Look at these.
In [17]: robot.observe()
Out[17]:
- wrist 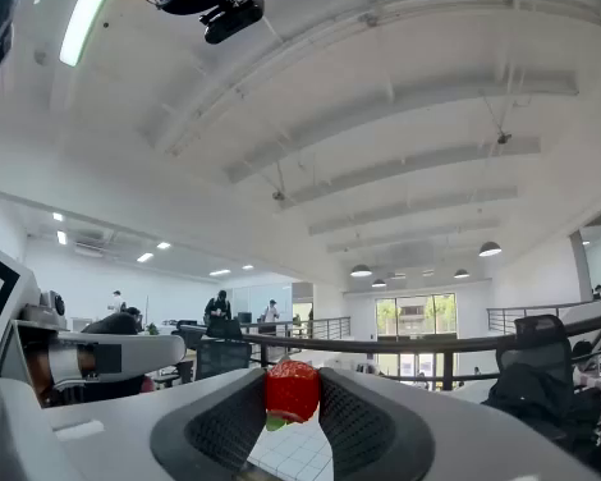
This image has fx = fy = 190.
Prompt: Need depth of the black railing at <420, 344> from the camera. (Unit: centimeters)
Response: roughly 93 centimeters

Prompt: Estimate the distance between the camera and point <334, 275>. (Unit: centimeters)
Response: roughly 683 centimeters

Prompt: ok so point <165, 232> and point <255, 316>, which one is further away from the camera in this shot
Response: point <255, 316>

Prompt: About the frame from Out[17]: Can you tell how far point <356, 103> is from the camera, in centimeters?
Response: roughly 225 centimeters

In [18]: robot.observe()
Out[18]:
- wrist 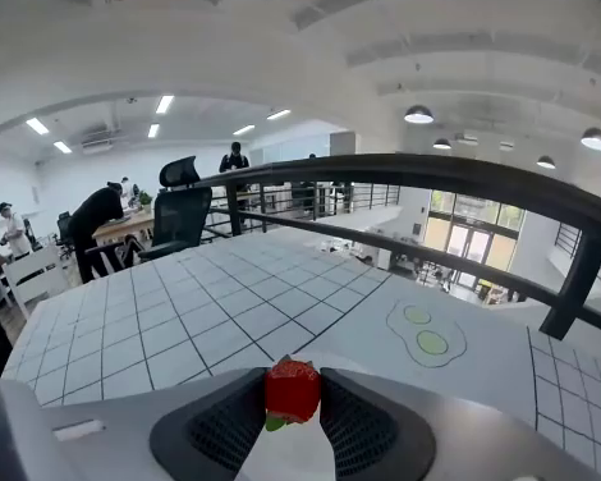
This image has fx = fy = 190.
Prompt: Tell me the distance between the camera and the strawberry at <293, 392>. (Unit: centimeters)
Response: roughly 8 centimeters

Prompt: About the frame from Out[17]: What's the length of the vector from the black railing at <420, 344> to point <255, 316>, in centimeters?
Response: roughly 586 centimeters

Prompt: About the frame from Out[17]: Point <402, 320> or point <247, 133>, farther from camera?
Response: point <402, 320>

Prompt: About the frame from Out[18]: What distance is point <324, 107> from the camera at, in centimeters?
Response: roughly 348 centimeters

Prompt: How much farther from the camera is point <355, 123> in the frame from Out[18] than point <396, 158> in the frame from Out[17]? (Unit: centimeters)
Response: 97 centimeters

